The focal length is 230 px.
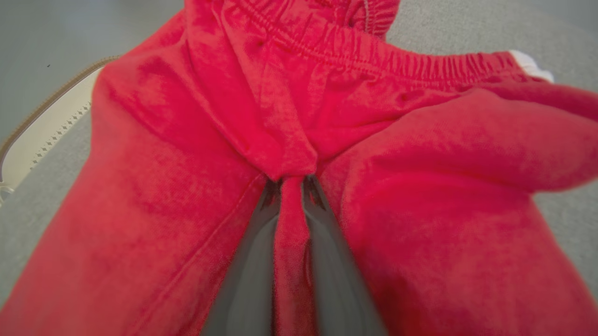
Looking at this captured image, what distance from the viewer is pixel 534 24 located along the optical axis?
0.409 ft
